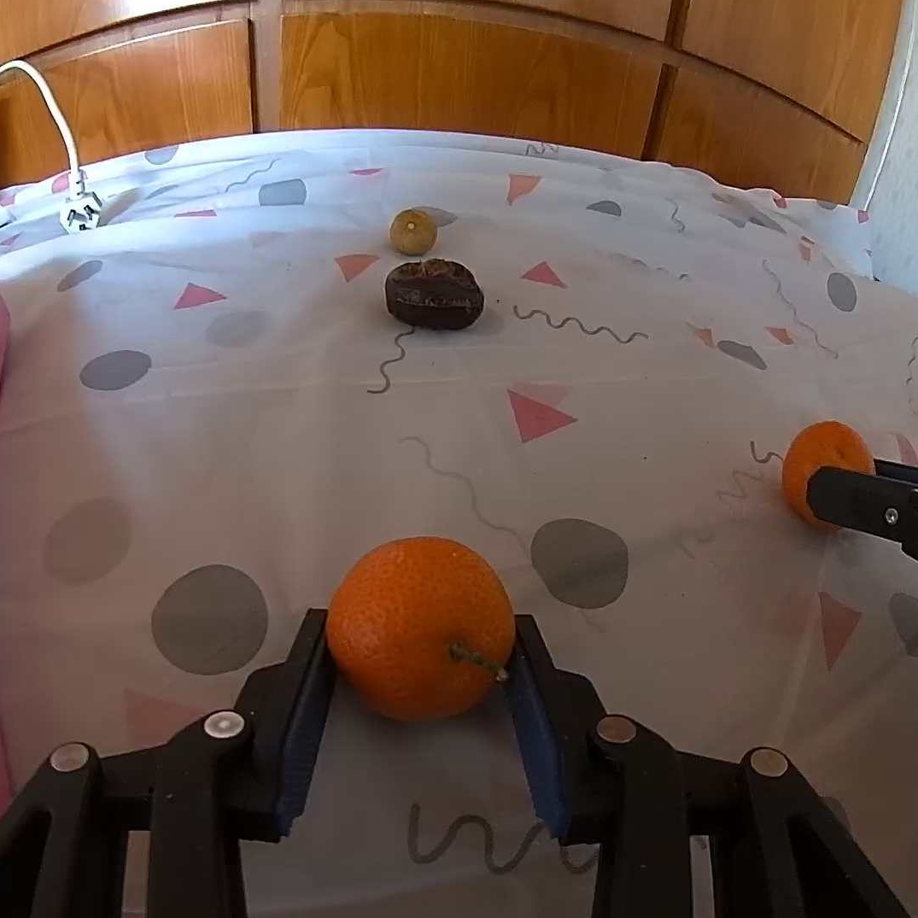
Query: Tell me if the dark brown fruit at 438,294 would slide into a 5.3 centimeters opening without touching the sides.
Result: yep
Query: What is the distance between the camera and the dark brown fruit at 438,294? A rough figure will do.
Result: around 21 centimeters
